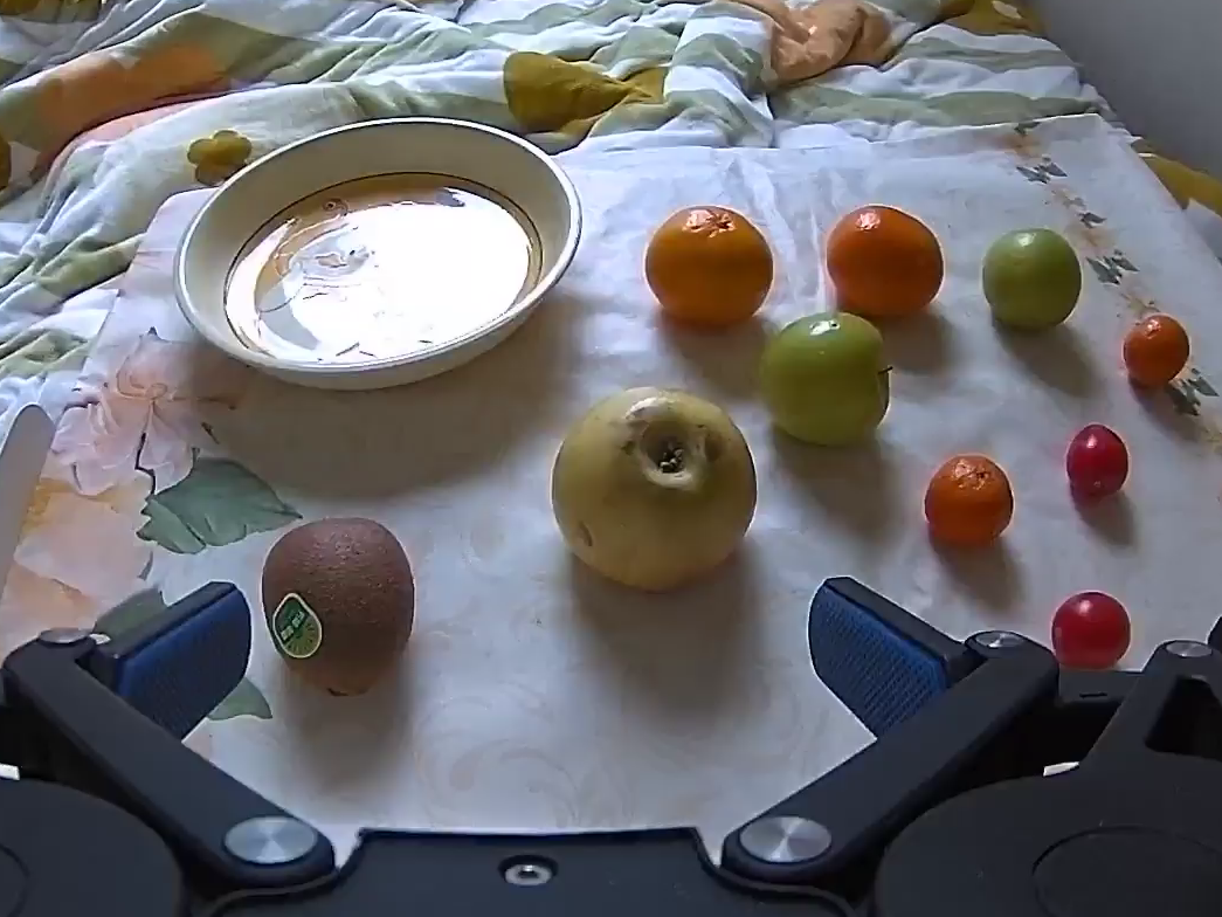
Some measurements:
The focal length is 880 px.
Which side of the large yellow apple at 654,478, right or left from the camera's view, can a gripper come in from sideways with no risk of bumping the kiwi at 336,578? right
If the kiwi at 336,578 is towed to the right on screen, is it being pulled toward the large yellow apple at 654,478? yes
